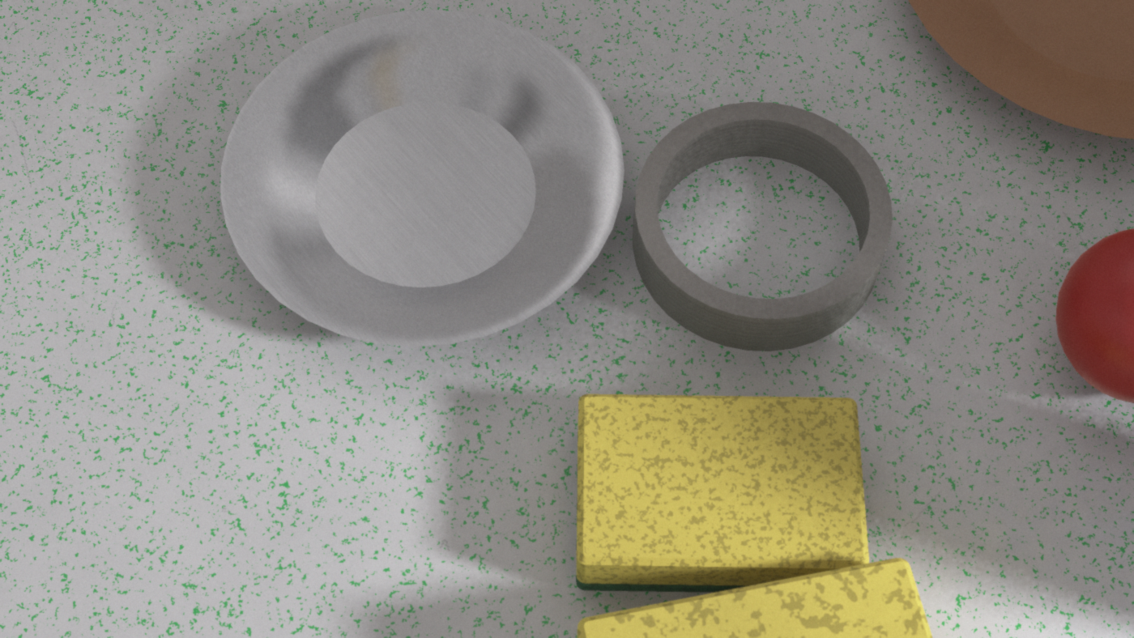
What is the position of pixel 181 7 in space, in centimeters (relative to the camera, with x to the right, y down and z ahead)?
(-15.4, -12.5, 67.5)

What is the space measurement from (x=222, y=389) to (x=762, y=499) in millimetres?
194

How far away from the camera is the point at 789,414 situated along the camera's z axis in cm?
55.9

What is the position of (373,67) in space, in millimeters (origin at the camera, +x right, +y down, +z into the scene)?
(-74, -96, 646)

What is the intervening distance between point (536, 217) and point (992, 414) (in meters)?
0.178

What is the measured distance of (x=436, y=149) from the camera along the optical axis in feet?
2.091

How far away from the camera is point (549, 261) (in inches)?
23.74

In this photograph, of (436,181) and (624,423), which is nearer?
(624,423)

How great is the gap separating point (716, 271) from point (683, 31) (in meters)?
0.111

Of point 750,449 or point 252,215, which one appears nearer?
point 750,449

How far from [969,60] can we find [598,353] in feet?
0.601

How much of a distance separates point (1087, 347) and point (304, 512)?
0.268 metres

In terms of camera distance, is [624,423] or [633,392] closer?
[624,423]

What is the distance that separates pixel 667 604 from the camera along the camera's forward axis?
51.4 centimetres

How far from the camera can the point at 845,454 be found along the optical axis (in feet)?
1.811

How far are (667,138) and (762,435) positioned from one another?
0.124m

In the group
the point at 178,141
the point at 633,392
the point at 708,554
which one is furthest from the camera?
the point at 178,141

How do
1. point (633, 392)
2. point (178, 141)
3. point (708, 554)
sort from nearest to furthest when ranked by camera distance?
point (708, 554) → point (633, 392) → point (178, 141)

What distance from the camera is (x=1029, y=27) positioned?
66.7cm

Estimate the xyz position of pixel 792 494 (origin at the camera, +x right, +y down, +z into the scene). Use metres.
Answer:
(0.073, 0.057, 0.545)

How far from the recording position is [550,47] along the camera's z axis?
0.641 m

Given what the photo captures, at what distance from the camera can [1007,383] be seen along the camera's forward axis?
0.595 meters

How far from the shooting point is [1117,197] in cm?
63.3
